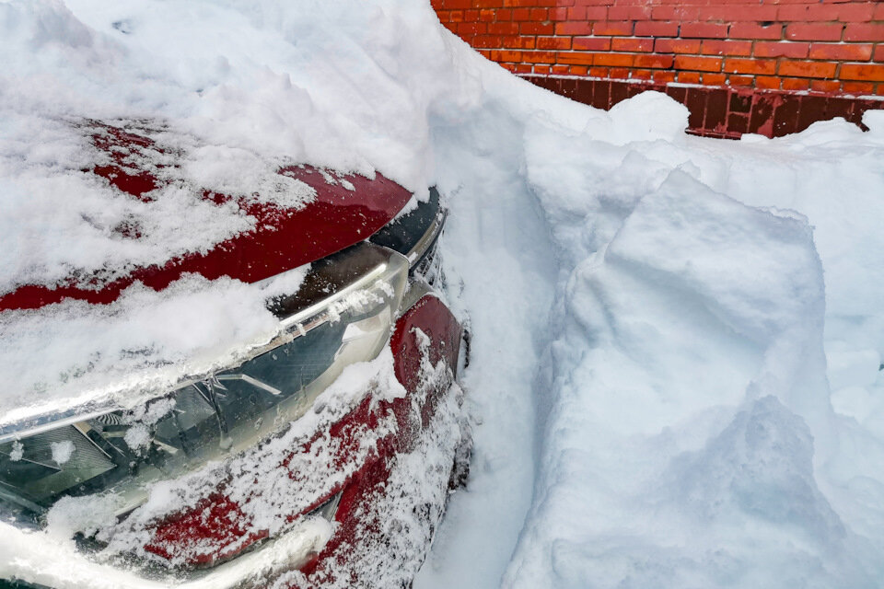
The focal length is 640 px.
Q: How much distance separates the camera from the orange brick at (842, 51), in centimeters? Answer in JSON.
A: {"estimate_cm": 243.8}
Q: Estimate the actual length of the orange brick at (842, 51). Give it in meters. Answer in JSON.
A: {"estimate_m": 0.230}
